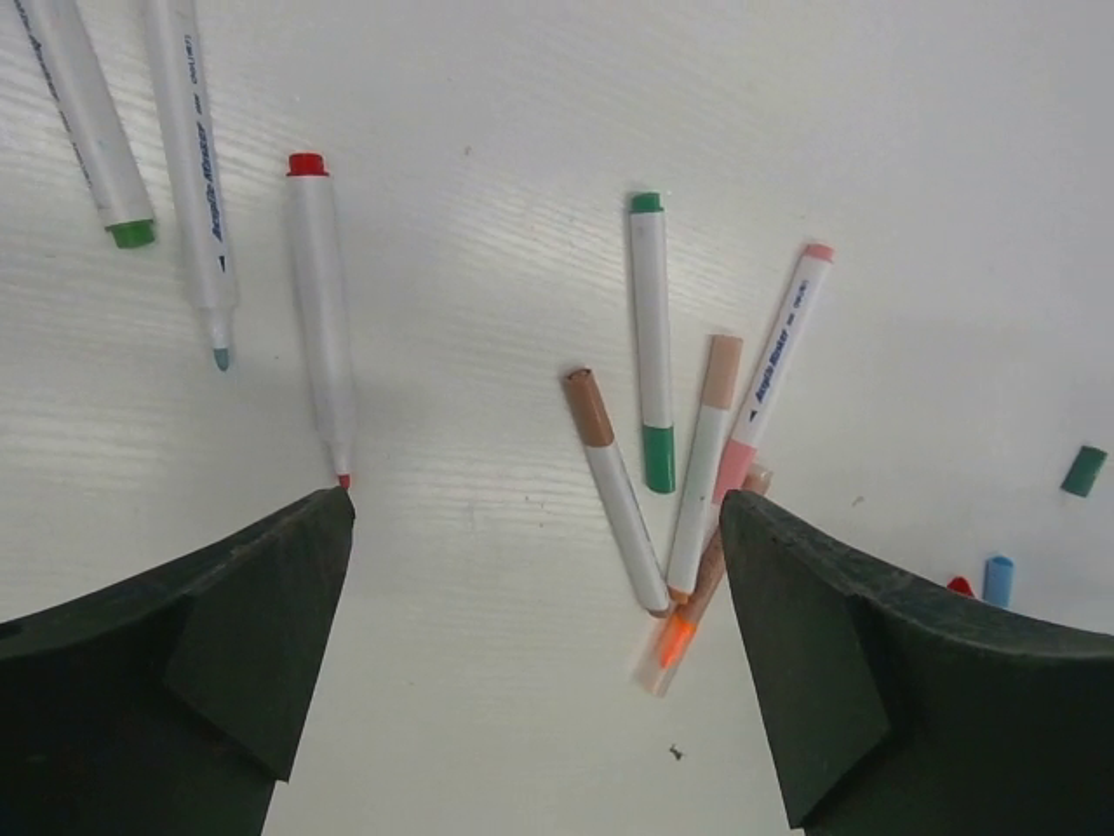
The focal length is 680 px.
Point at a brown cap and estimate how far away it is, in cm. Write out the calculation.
Position in the image: (585, 401)
Opposite edges: (575, 371), (600, 447)
Size in the image = √((600 - 575)² + (447 - 371)²) = 80 px
Real size ≈ 3.3 cm
Distance = focal length · real size / size in the image = 680 · 3.3 / 80 = 28.1 cm
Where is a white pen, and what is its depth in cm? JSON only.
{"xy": [171, 26], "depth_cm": 18.8}
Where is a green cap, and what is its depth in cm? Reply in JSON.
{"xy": [658, 457], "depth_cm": 28.7}
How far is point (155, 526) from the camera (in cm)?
22.4
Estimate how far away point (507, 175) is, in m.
0.238
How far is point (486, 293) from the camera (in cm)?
24.6
